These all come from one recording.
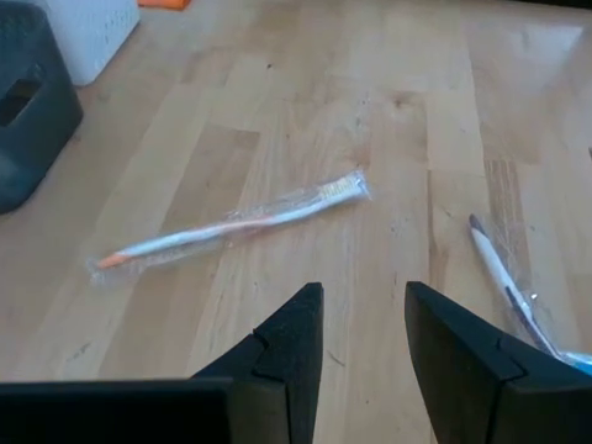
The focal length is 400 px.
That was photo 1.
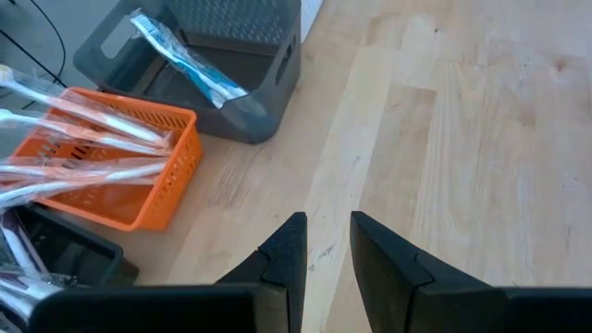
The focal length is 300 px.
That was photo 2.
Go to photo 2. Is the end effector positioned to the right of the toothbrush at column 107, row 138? yes
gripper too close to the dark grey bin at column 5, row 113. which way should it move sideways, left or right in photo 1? right
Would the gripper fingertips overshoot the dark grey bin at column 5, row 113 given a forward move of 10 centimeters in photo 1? no
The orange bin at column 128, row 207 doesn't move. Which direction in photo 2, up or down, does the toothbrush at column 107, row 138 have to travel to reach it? down
